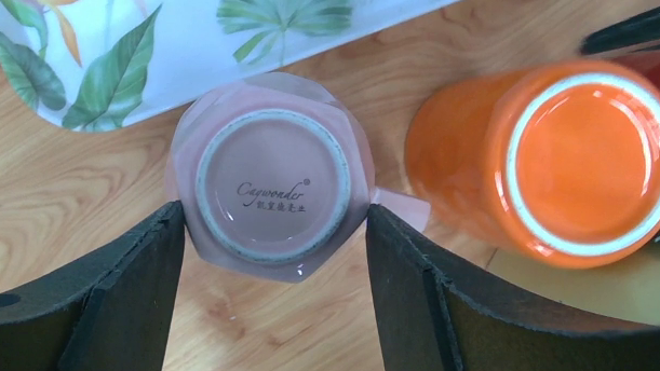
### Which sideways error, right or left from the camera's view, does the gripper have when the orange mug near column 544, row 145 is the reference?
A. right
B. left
B

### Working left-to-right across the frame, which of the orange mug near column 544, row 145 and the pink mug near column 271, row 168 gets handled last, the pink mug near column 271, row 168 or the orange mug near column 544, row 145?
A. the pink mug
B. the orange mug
B

